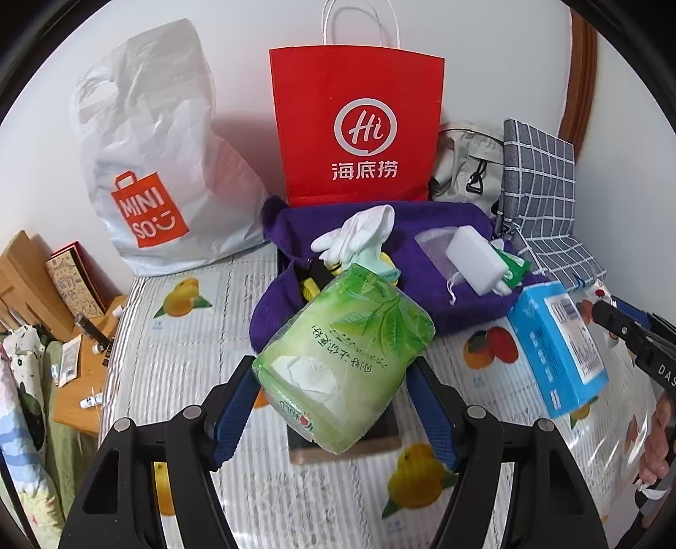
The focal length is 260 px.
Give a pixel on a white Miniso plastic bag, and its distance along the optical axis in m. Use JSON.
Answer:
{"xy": [156, 169], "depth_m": 0.195}

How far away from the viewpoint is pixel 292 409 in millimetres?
96

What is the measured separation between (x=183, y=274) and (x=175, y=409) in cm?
19.7

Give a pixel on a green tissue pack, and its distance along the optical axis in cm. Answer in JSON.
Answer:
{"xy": [344, 359], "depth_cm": 10.4}

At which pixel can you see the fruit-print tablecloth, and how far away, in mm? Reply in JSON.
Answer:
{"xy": [178, 338], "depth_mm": 271}

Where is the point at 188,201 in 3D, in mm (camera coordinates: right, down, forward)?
(-158, -100, 238)

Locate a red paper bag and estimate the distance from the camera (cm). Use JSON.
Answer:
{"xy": [359, 127], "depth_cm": 28.6}

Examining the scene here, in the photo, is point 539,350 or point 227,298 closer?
point 539,350

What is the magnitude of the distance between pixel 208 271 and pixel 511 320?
416 mm

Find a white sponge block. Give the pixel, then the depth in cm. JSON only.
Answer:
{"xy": [478, 258], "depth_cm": 28.1}

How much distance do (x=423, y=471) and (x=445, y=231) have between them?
0.33 metres

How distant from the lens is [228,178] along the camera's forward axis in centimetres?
26.8

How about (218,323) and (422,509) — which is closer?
(422,509)

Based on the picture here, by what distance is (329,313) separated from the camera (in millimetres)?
113

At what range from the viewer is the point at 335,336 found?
0.11 metres

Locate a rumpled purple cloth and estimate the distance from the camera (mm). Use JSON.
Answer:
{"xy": [423, 270], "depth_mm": 333}

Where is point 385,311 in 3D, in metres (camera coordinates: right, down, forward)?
(0.023, 0.008, 0.116)

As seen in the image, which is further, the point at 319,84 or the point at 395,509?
the point at 319,84

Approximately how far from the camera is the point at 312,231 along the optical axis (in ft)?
1.22

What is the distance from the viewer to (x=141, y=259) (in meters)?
0.29

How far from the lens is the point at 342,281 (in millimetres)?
123

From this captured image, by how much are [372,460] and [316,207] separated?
331 millimetres

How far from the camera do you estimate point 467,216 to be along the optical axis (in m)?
0.38
